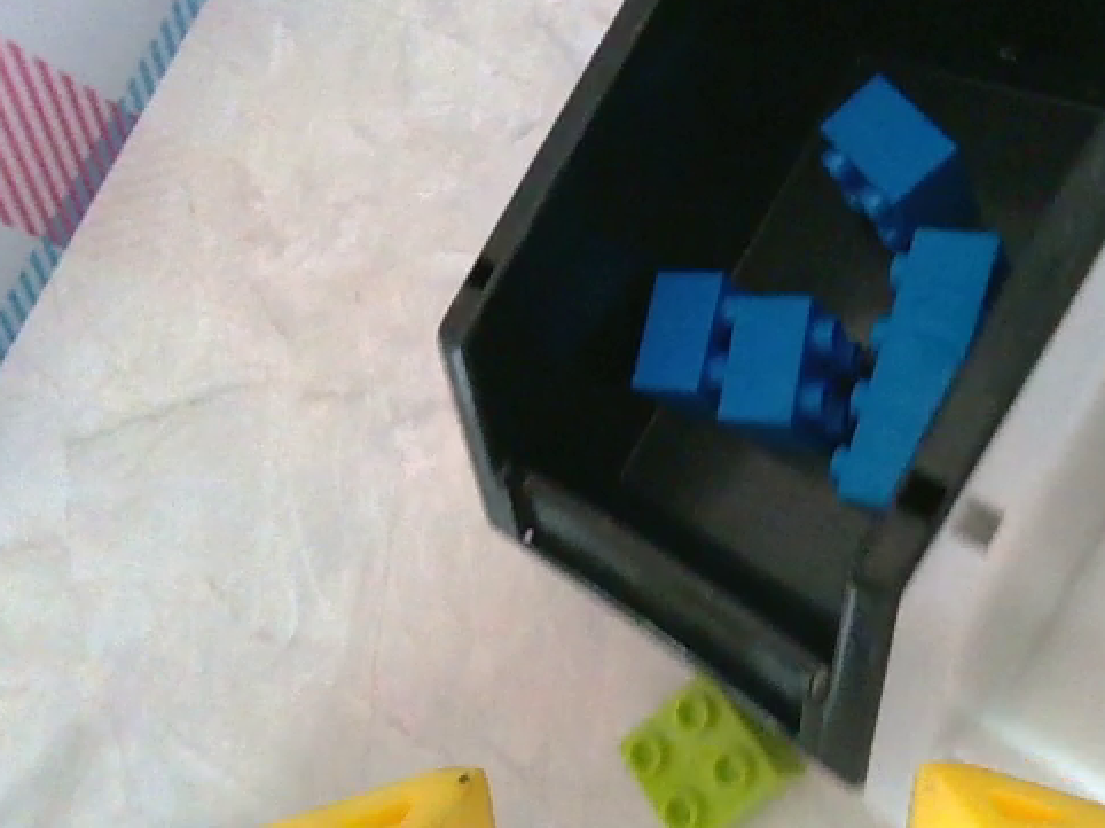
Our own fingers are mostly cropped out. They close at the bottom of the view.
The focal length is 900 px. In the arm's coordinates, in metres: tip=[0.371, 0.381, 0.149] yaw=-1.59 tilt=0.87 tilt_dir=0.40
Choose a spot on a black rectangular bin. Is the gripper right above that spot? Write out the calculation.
Black rectangular bin: at (567, 287)
Spot straight below the gripper: (904, 791)
Gap right in the picture ≈ -0.066 m
Gap up in the picture ≈ 0.114 m
Picture right, in the arm's axes = (cos(yaw), sin(yaw)) = (cos(-1.59), sin(-1.59)) = (-0.019, -1.000)
Picture up, in the arm's axes = (-sin(yaw), cos(yaw)) = (1.000, -0.019)
Move = gap right · picture right + gap up · picture up = -0.066 · (-0.019, -1.000) + 0.114 · (1.000, -0.019) = (0.115, 0.064) m
Goal = tip + move = (0.371, 0.381) + (0.115, 0.064) = (0.486, 0.445) m
Length of the move = √(0.115² + 0.064²) = 0.132 m
Lined up (within 0.02 m)? 0.132 ≥ 0.02, so no
